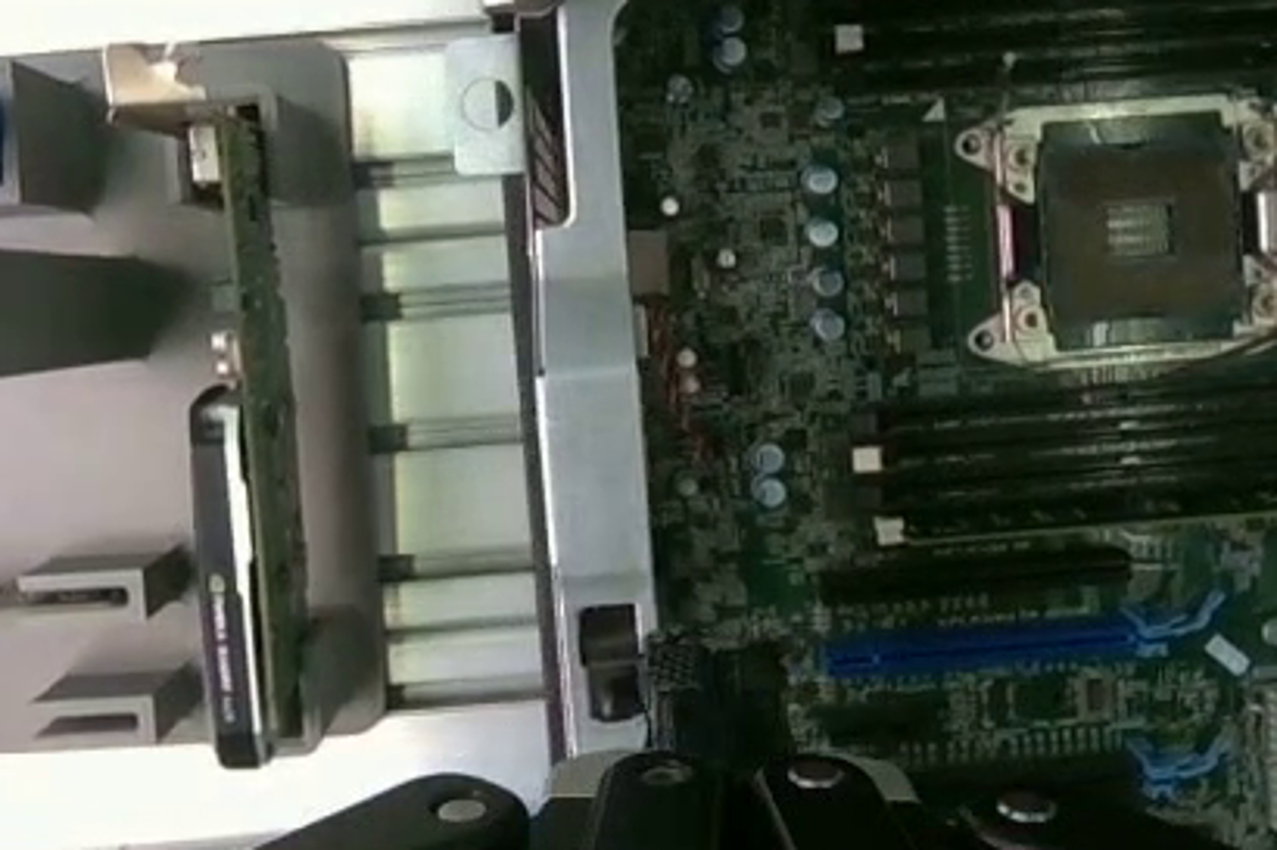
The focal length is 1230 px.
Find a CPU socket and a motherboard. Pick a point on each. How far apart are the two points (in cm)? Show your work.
CPU socket: pixel (1129, 203), depth ~ 35.1 cm
Motherboard: pixel (1129, 306), depth ~ 35.2 cm
Gap in the image plane ~ 3.0 cm
Depth gap = 35.2 - 35.1 = 0.1 cm
Distance = sqrt(gap in the image plane**2 + depth gap**2) = sqrt(3.0**2 + 0.1**2) = 3.0 cm
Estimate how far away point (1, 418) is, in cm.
36.3
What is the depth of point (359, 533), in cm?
36.8
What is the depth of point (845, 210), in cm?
35.1
